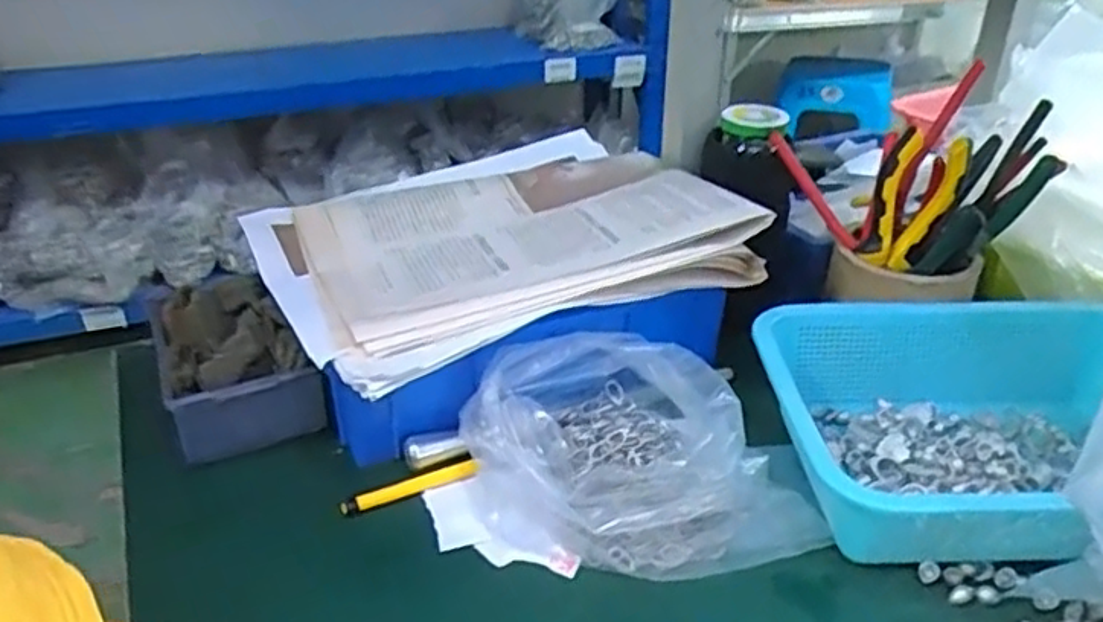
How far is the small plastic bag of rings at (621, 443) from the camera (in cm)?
50.3
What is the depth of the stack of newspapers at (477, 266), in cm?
60.0
